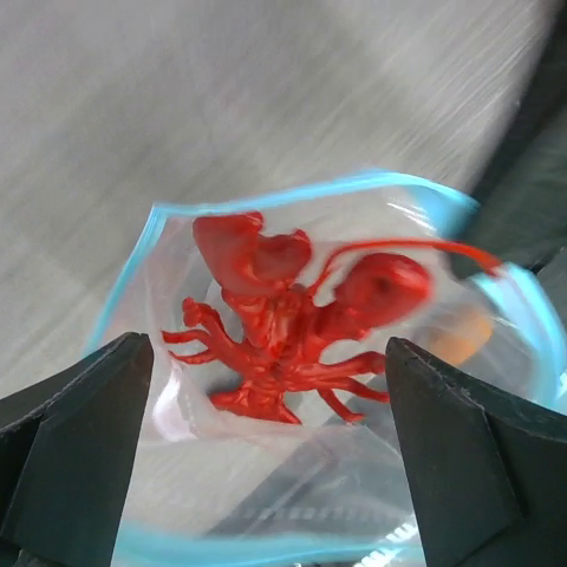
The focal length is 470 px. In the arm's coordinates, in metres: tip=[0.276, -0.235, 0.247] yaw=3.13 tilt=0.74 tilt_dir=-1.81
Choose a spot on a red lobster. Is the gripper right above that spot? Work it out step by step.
Red lobster: at (256, 268)
Spot straight below the gripper: (244, 310)
Offset right in the image ≈ 0.003 m
Offset up in the image ≈ 0.020 m
Image right, in the arm's axes = (cos(yaw), sin(yaw)) = (cos(3.13), sin(3.13)) = (-1.000, 0.012)
Image up, in the arm's axes = (-sin(yaw), cos(yaw)) = (-0.012, -1.000)
Move = offset right × image right + offset up × image up = 0.003 × (-1.000, 0.012) + 0.020 × (-0.012, -1.000) = (-0.003, -0.020) m
Target = tip + move = (0.276, -0.235) + (-0.003, -0.020) = (0.273, -0.255) m
Length of the move = √((-0.003)² + (-0.020)²) = 0.02022 m
Lined up (within 0.02 m)? 0.02022 ≥ 0.02, so no
